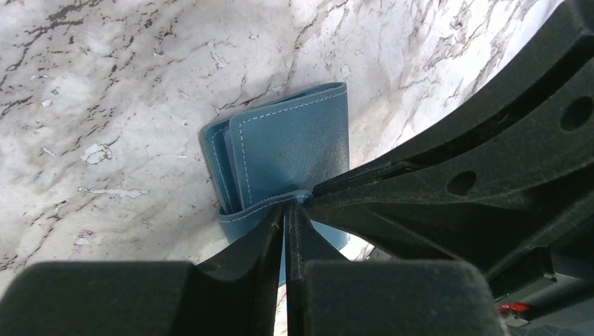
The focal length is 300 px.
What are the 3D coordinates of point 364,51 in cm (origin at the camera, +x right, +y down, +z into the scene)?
(3.8, -7.1, 17.8)

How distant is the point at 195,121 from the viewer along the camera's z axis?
0.13m

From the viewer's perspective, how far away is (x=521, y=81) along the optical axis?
0.09 meters

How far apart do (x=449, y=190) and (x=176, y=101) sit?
0.342 feet

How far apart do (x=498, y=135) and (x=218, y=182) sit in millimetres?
109

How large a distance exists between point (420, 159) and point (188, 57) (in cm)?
9.7

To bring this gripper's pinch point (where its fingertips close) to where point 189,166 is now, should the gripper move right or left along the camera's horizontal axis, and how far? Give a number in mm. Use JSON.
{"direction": "left", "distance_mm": 41}

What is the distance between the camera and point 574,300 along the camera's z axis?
0.09 meters

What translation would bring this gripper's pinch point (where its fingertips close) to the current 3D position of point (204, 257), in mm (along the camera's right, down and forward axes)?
(-41, 26, 5)

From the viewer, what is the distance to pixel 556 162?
2.66 inches

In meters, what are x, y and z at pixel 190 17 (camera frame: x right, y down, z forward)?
(-0.041, -0.057, 0.112)

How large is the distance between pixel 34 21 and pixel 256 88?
3.06 inches

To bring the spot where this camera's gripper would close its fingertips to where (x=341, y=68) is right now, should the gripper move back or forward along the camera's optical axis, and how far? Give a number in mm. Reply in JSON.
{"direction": "forward", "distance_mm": 22}

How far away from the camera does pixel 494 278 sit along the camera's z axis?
0.11 meters

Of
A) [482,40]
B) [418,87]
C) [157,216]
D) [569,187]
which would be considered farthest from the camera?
[482,40]

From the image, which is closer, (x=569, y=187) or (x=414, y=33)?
(x=569, y=187)

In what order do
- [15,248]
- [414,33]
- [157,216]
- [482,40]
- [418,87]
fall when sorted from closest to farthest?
[15,248] → [157,216] → [414,33] → [418,87] → [482,40]

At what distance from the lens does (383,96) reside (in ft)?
0.68

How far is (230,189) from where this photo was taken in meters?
0.14

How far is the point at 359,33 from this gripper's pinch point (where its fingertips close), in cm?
10.7

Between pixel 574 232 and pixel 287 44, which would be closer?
pixel 574 232

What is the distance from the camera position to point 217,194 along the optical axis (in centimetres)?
14.6

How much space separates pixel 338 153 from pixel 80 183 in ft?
0.38

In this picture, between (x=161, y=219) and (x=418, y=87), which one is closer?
(x=161, y=219)

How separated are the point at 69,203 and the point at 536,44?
0.16 metres

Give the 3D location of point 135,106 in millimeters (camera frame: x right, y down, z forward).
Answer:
(-60, -24, 110)

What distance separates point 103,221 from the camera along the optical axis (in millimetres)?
117
